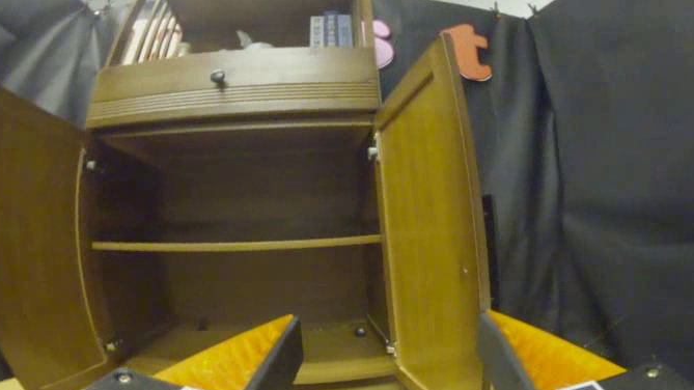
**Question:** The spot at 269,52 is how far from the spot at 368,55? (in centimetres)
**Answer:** Just about 18.3 centimetres.

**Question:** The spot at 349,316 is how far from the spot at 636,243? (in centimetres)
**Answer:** Just about 89.5 centimetres.

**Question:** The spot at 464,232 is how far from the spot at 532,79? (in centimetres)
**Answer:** Just about 112.7 centimetres.

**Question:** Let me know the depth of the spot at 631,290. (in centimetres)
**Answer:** It's roughly 70.2 centimetres from the lens.

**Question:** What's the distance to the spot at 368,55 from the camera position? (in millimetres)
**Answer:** 565 millimetres from the camera.

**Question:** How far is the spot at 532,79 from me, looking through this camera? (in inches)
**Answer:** It's about 41.8 inches away.

